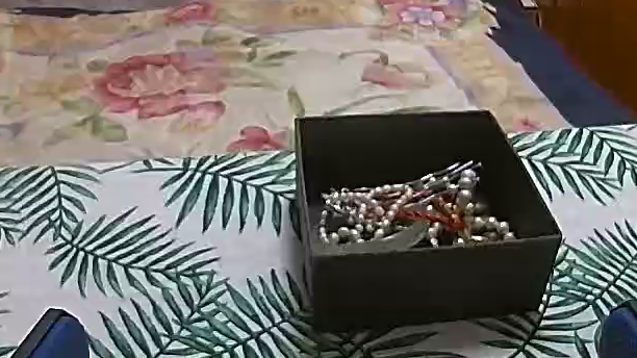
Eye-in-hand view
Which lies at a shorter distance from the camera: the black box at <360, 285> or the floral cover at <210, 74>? The black box is the nearer one.
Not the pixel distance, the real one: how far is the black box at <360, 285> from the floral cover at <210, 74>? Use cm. It comes to 97.1 centimetres.
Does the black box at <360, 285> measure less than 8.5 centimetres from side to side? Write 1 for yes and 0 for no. 0
